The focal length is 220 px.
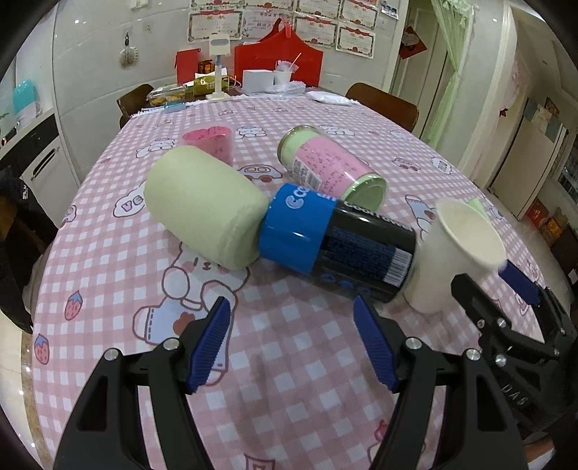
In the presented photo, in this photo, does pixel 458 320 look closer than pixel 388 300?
No

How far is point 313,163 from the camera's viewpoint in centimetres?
21.8

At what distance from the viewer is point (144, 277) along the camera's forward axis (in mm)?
164

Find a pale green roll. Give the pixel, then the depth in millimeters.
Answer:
[202, 207], 141 millimeters

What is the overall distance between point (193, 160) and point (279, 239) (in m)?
0.094

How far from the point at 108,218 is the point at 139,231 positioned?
0.064 metres

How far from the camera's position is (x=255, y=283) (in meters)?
0.177

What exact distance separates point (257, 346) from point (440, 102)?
7.964 ft

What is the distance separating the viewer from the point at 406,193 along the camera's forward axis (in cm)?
30.3

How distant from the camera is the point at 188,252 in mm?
188

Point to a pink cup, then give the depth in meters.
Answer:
(209, 143), 0.210 meters

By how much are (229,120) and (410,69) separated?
7.335 ft

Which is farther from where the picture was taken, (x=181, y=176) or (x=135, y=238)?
(x=135, y=238)

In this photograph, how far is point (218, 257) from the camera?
0.149 meters

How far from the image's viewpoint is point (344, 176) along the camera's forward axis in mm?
192

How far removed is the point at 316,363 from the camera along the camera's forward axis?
0.139 m

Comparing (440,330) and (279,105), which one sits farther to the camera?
(279,105)

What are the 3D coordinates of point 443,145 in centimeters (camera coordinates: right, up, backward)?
(156.5, 98.7, -172.7)

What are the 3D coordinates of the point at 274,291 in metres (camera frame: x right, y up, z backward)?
(-0.014, -0.039, -0.175)
